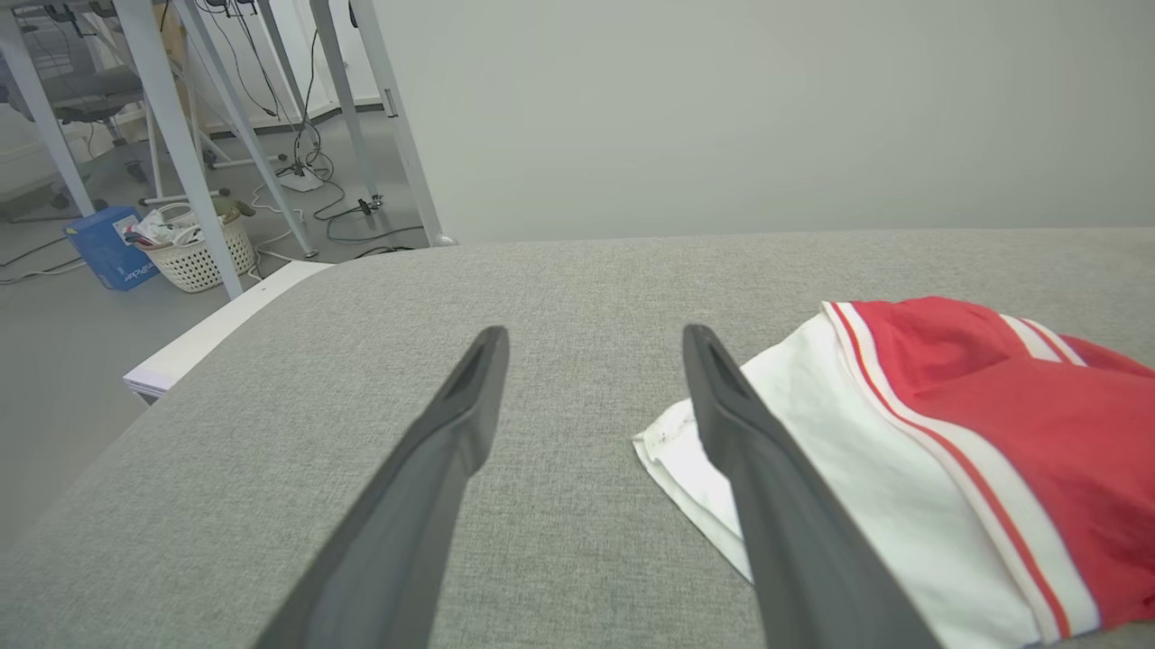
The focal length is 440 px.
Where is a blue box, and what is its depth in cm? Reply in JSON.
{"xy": [122, 267], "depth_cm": 114.6}
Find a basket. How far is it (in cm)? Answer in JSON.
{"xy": [186, 264], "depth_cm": 107.1}
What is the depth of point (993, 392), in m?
0.176
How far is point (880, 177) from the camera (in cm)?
51.9
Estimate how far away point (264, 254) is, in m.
1.236
